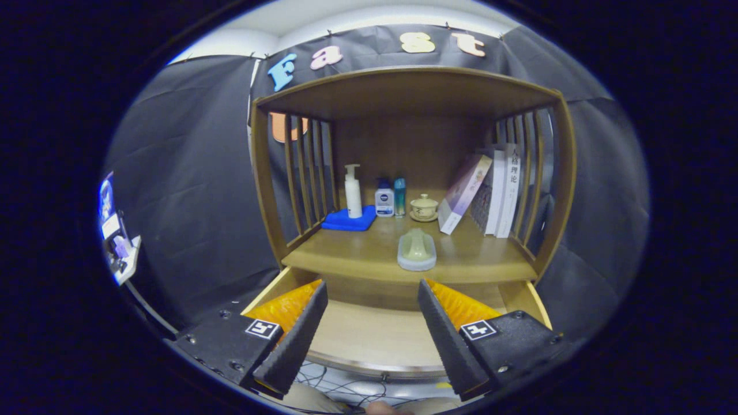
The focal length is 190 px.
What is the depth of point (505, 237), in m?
0.389
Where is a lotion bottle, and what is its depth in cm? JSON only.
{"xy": [352, 183], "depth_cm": 53.9}
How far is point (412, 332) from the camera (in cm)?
27.5
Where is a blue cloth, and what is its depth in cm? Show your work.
Position in the image: (339, 222)
Endpoints: (321, 225), (376, 216)
Size in the image = sqrt((376 - 321)^2 + (225 - 216)^2) = 56 px
Actual size: about 16.6 cm
Distance from the camera = focal length * actual size / size in the image = 190 * 16.6 / 56 = 56.3 cm
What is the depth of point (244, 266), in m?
0.931
